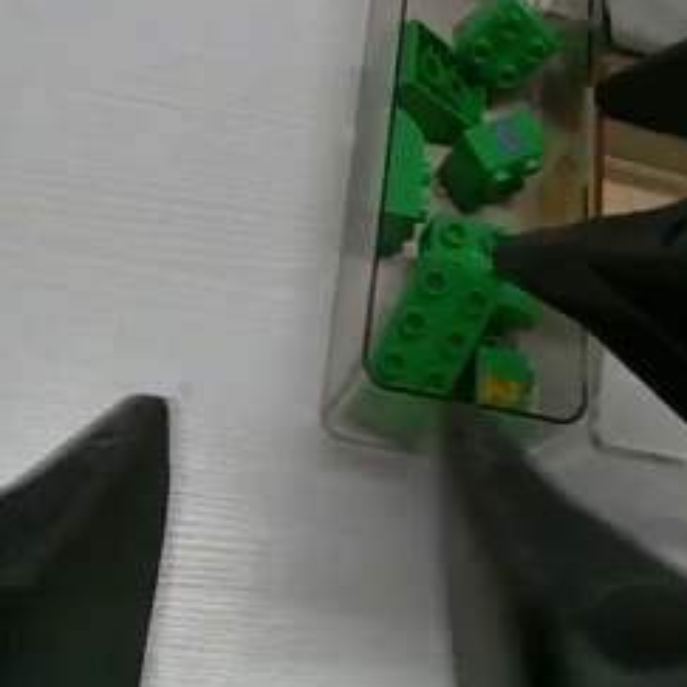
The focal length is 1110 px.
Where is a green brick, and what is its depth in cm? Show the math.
Position in the image: (496, 151)
Edges: (452, 196), (536, 120)
Size in the image = sqrt((536 - 452)**2 + (196 - 120)**2) = 113 px
Actual size ~ 4.5 cm
Depth = focal length * actual size / size in the image = 1110 * 4.5 / 113 = 44.2 cm
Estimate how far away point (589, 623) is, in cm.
7.4
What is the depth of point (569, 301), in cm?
28.4
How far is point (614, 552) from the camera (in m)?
0.091
